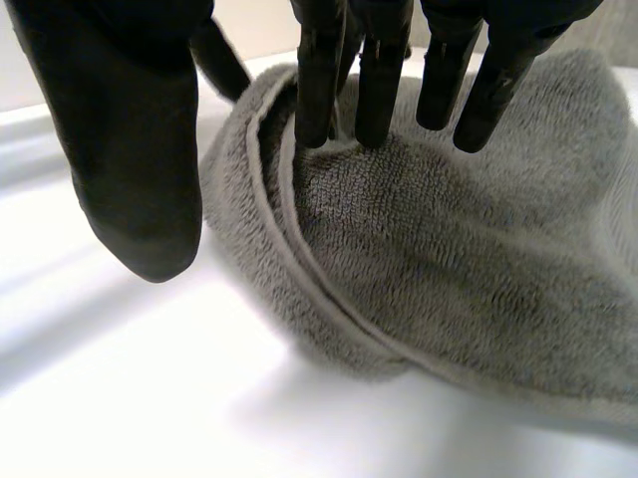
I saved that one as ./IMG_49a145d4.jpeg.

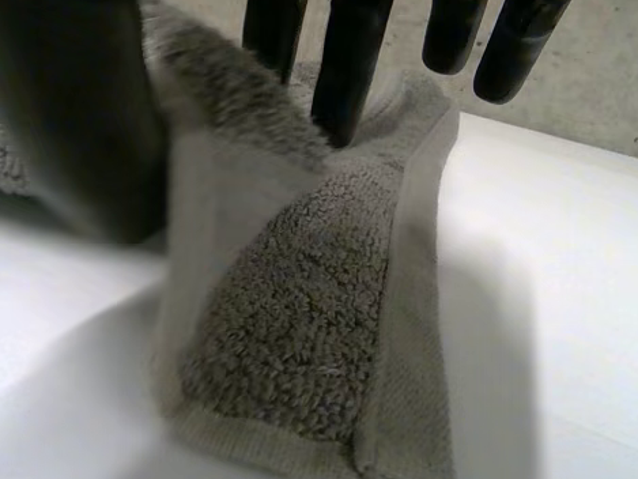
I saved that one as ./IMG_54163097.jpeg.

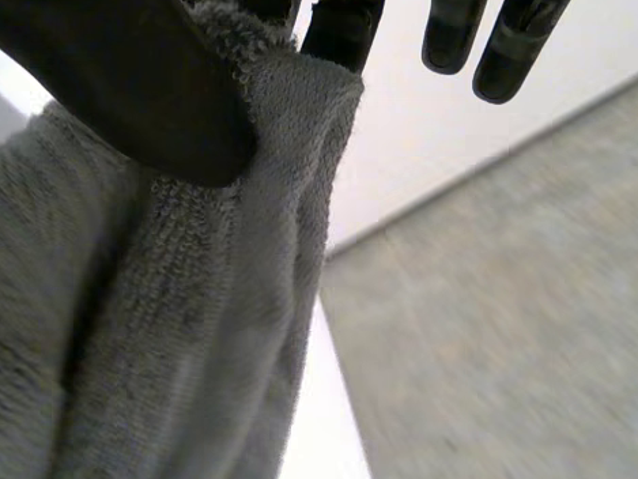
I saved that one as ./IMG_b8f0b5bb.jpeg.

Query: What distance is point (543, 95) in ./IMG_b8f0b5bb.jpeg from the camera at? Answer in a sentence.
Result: I'd estimate 76.6 cm.
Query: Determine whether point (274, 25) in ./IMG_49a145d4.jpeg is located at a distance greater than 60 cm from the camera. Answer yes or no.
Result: Yes
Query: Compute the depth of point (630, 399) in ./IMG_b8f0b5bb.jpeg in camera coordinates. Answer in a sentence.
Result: The depth is 55.5 cm.
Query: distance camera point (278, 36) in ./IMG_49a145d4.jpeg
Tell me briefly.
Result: Around 84.6 cm.
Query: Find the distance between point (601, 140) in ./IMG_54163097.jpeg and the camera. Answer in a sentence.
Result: Point (601, 140) in ./IMG_54163097.jpeg sits about 60.1 cm away.
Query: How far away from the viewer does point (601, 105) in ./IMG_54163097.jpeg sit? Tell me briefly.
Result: About 58.9 cm.
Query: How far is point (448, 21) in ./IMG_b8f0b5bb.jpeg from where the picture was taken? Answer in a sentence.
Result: I'd estimate 16.4 cm.
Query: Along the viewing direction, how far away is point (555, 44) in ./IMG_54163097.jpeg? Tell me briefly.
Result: Close to 58.4 cm.
